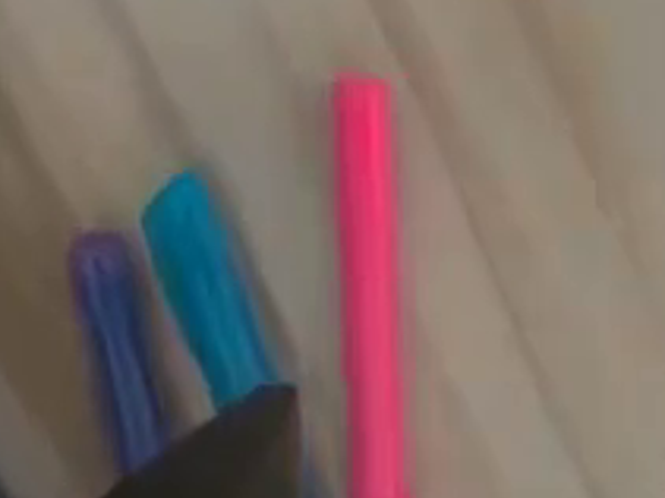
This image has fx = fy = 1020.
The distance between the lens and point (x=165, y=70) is 17 centimetres.
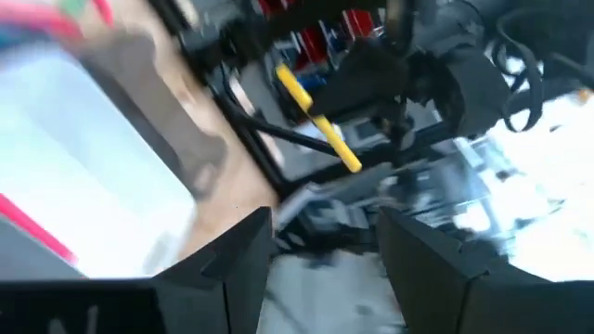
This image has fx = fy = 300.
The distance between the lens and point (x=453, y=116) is 25 centimetres.
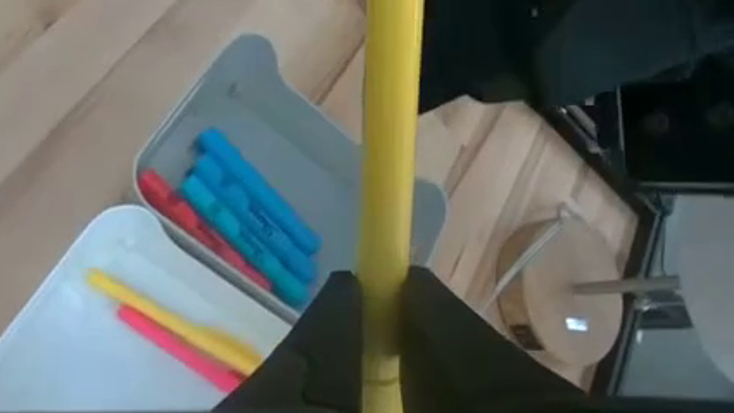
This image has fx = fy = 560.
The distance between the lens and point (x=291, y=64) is 46 centimetres.
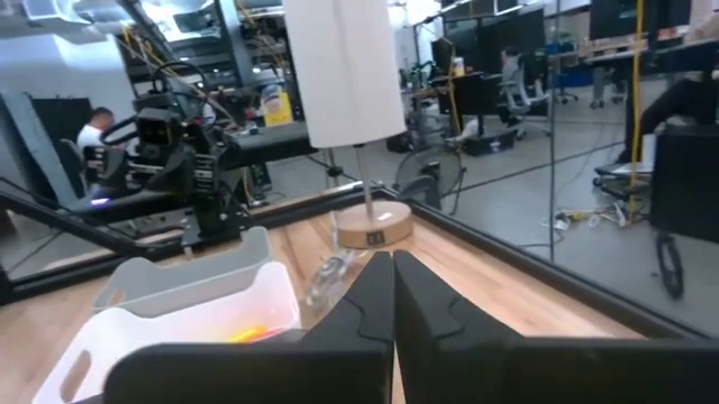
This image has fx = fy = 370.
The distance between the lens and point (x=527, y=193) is 300 centimetres.
